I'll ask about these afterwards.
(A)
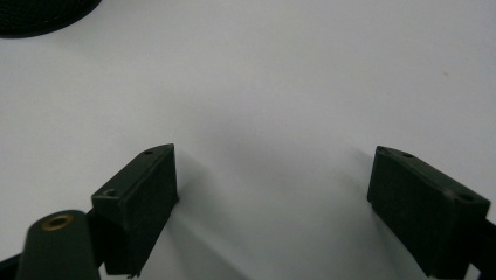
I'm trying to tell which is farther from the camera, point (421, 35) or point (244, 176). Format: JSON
{"result": "point (421, 35)"}

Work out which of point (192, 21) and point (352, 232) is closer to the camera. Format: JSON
{"result": "point (352, 232)"}

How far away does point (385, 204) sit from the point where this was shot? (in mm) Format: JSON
{"result_mm": 81}

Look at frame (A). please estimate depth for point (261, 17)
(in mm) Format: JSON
{"result_mm": 156}

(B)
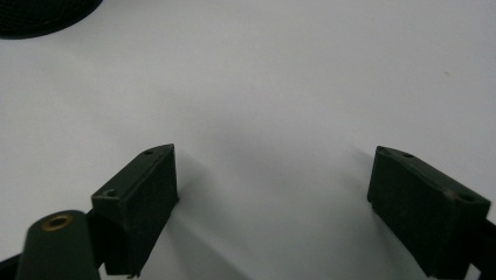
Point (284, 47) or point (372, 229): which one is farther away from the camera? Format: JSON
{"result": "point (284, 47)"}

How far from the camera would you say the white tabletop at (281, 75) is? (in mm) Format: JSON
{"result_mm": 134}

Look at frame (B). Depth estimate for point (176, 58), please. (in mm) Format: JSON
{"result_mm": 139}

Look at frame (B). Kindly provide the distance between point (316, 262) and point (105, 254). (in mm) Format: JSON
{"result_mm": 69}

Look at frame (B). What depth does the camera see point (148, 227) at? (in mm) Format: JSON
{"result_mm": 69}

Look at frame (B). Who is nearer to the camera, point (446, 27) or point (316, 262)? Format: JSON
{"result": "point (316, 262)"}

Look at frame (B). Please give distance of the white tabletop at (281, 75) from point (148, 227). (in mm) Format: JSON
{"result_mm": 98}

